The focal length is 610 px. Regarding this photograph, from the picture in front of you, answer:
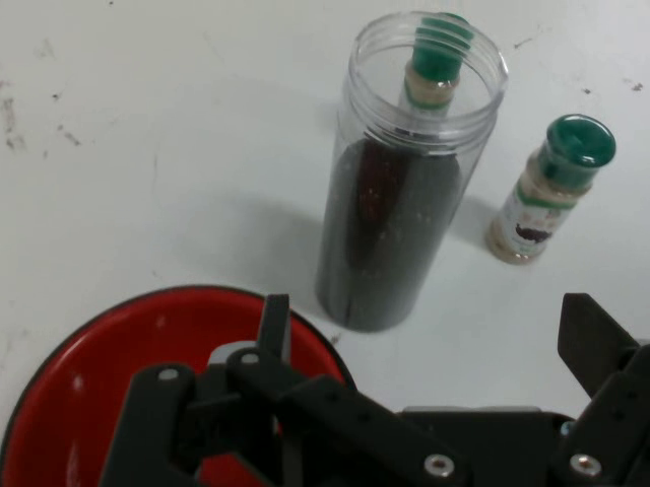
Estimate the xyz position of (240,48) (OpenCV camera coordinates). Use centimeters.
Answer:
(-6.8, -15.5, 49.1)

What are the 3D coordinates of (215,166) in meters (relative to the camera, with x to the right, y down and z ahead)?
(-0.076, -0.052, 0.425)

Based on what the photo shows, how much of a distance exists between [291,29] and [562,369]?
33.3 centimetres

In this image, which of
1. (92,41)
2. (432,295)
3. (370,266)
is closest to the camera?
(370,266)

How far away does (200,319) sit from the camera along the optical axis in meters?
0.305

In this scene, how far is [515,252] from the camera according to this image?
1.273ft

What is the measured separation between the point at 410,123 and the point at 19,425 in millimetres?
203

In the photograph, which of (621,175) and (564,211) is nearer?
(564,211)

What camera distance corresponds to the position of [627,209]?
0.427 meters

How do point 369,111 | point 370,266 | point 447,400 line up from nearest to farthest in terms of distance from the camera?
1. point 369,111
2. point 370,266
3. point 447,400

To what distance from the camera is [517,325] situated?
1.223 ft

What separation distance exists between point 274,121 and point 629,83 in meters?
0.289

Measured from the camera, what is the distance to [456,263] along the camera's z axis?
39.4 centimetres

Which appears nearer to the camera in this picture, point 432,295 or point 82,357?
point 82,357

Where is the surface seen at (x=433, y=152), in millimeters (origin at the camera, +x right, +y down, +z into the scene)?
(41, -35, 237)

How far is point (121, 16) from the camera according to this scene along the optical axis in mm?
503

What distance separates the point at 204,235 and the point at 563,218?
0.717ft

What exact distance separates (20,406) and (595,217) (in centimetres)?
36.1

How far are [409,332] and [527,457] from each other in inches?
10.35

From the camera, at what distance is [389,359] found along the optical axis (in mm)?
356

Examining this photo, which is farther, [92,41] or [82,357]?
[92,41]

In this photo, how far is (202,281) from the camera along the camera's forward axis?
0.375 meters

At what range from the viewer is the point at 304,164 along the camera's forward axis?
43.1 cm
